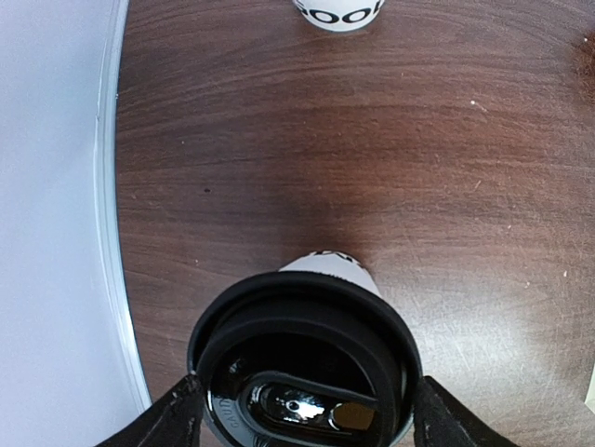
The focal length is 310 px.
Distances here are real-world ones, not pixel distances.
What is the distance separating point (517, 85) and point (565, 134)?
0.055m

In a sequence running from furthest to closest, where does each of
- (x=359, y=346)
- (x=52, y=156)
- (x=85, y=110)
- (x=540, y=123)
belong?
(x=85, y=110)
(x=52, y=156)
(x=540, y=123)
(x=359, y=346)

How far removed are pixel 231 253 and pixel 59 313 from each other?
16.9 centimetres

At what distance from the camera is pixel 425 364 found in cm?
21.4

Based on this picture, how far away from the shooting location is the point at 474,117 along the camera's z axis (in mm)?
184

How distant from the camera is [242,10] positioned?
0.192m

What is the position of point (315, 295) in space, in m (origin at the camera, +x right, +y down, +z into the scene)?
(0.003, 0.020, 0.101)

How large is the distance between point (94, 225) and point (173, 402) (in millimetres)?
235

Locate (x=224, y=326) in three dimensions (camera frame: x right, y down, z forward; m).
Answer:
(-0.027, 0.031, 0.098)

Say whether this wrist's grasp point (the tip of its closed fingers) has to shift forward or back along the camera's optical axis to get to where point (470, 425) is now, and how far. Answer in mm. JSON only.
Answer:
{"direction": "back", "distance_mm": 33}

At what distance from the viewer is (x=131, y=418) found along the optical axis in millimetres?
274

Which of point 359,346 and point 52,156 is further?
point 52,156

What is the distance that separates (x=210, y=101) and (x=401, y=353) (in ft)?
0.659

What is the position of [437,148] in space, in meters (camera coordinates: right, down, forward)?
(0.088, -0.056, 0.191)

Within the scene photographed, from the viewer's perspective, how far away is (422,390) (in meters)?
0.085

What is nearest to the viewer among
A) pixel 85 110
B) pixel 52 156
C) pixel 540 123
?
pixel 540 123

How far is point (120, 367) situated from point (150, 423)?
268 mm

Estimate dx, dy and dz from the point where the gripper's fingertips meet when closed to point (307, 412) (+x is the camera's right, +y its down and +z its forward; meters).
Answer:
(0.000, 0.009, 0.003)

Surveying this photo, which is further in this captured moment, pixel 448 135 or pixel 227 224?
pixel 227 224

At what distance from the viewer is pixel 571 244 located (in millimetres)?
185

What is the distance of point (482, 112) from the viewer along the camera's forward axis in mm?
182

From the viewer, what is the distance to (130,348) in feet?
0.824

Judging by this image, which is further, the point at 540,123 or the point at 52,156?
the point at 52,156

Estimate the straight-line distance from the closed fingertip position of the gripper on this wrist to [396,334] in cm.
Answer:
3.5

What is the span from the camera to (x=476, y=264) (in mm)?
199

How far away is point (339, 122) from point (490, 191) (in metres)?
0.114

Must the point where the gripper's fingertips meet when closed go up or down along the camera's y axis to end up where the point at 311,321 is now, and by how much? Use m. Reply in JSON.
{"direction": "up", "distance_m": 0.027}
